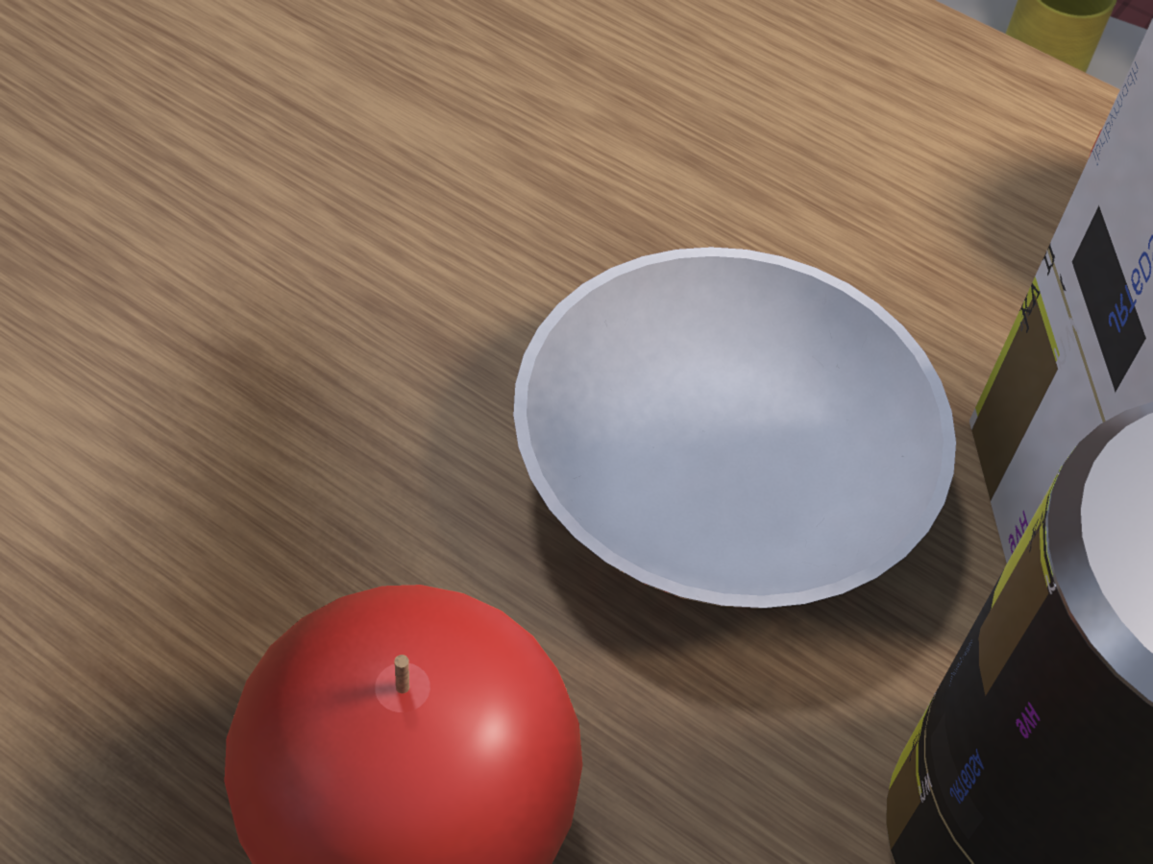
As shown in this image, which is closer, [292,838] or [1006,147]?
[292,838]

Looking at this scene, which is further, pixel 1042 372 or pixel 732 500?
pixel 732 500

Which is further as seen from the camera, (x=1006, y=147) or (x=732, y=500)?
(x=1006, y=147)

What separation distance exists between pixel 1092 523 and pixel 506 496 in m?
0.172

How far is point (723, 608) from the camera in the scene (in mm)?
379

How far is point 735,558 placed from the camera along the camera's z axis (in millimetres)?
383

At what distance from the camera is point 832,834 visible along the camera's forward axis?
348 millimetres

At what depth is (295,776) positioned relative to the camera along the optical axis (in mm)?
288

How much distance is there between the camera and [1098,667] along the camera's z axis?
245 millimetres

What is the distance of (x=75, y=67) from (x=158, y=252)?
0.077 m

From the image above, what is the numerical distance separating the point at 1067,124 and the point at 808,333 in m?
0.132

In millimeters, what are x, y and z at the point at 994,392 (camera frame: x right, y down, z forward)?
(103, -10, 397)

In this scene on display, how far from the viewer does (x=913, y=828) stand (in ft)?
1.072

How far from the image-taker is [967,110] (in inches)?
19.10

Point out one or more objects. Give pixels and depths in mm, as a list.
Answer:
- bowl [734, 427]: 405 mm

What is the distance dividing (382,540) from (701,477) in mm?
79

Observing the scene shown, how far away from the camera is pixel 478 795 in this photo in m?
0.287

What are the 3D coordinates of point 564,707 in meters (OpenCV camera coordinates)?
(-0.002, 0.053, 0.309)
